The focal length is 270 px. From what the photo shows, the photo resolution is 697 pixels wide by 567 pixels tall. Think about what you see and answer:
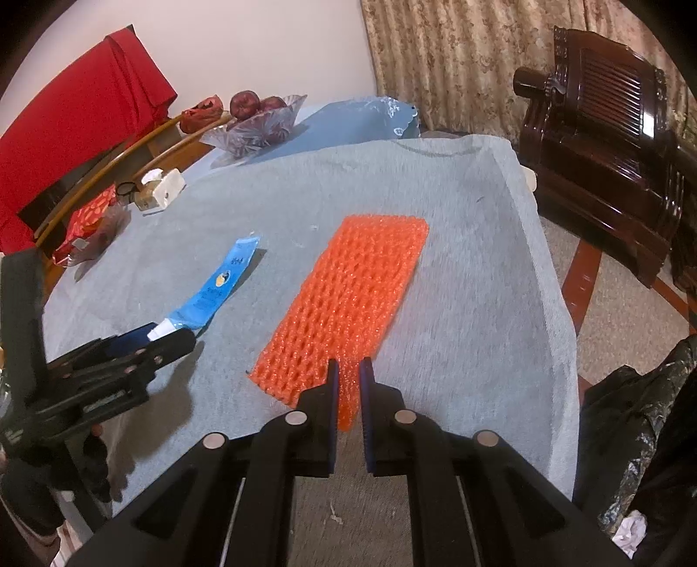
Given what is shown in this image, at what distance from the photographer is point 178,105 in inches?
39.40

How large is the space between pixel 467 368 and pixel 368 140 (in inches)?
21.79

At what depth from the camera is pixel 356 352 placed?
132mm

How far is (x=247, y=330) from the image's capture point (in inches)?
7.28

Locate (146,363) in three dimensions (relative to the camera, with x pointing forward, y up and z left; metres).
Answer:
(0.125, -0.040, 0.123)

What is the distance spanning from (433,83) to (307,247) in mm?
2159

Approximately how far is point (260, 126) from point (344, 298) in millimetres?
485

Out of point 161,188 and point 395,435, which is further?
point 161,188

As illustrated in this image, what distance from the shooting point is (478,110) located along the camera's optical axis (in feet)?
4.703

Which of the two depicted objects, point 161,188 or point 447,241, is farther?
point 161,188

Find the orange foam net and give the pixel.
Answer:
[349,301]

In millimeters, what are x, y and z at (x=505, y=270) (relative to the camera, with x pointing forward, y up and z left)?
(150, 17, -100)

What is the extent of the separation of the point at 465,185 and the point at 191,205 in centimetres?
42.7

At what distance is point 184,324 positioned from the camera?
0.189 meters

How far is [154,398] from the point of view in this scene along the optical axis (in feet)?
0.529

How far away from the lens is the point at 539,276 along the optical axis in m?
0.128

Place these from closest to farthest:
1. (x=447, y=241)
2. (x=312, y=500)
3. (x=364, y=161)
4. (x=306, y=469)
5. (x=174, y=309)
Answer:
(x=306, y=469)
(x=312, y=500)
(x=447, y=241)
(x=174, y=309)
(x=364, y=161)

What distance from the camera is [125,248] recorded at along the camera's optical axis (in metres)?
0.395

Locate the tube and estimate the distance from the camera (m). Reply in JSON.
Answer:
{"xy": [218, 284], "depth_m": 0.220}
